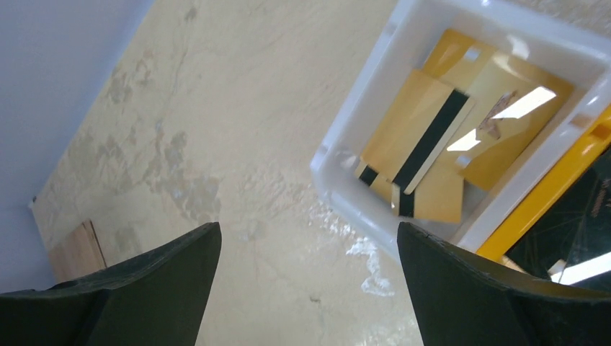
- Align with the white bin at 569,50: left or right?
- Right.
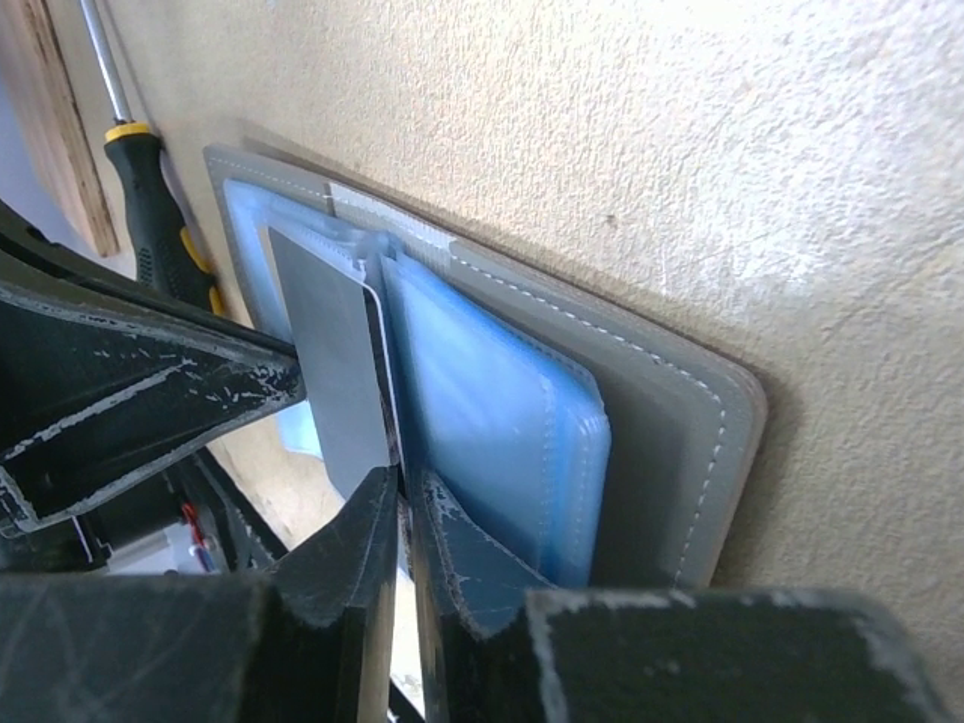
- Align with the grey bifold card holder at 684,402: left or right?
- Right.
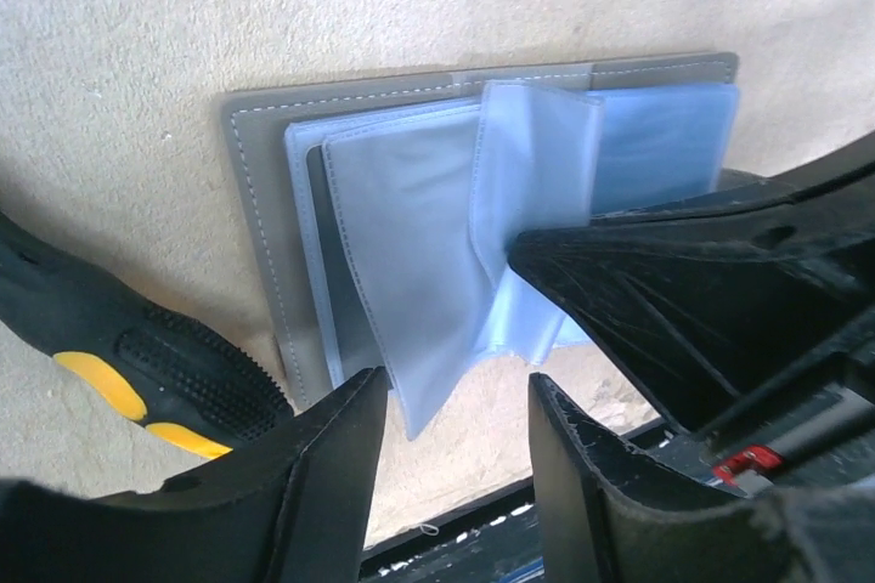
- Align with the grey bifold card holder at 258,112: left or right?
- Left.
